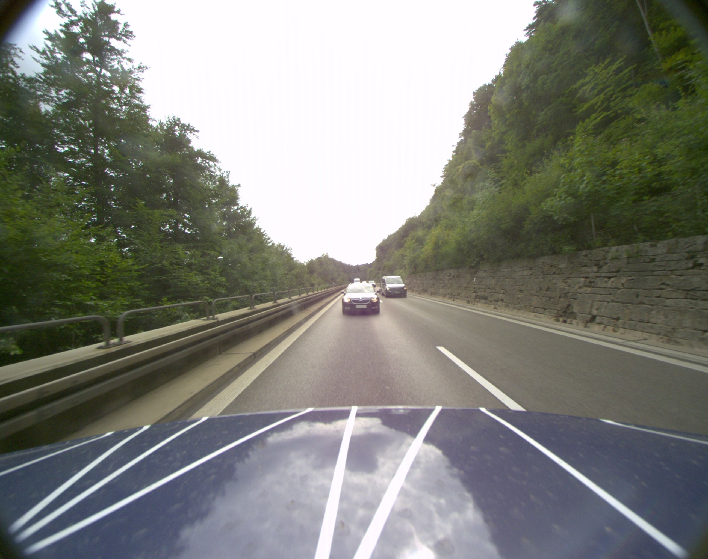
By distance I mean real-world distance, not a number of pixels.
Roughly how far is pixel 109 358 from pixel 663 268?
10338 mm

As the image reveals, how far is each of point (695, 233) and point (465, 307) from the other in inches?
350

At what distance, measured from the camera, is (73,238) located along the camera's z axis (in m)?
7.27

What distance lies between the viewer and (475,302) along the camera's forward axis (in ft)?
44.9

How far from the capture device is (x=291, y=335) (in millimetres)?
7738

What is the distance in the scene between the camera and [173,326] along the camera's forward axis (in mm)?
10777

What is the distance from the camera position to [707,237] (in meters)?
5.09

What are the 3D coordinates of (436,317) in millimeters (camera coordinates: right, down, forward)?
(3443, 1508, 10593)

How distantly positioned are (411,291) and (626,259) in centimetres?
2338

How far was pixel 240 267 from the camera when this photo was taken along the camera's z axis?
20.1 meters

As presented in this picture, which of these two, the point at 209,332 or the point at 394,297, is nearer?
the point at 209,332

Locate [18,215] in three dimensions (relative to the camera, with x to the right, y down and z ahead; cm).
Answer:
(-751, -149, 554)

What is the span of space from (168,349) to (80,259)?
6533mm

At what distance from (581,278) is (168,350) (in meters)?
10.4

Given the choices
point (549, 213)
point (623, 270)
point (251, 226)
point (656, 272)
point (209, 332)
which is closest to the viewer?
point (209, 332)

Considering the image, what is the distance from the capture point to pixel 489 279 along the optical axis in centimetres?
1280

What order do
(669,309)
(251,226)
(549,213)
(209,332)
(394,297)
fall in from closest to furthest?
(209,332)
(669,309)
(549,213)
(394,297)
(251,226)

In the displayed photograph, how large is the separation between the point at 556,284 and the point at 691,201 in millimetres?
3598

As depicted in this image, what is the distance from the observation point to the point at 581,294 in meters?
7.42

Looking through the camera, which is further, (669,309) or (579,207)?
(579,207)

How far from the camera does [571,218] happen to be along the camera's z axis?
323 inches

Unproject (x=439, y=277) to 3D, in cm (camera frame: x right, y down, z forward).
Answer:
(701, -37, 2082)
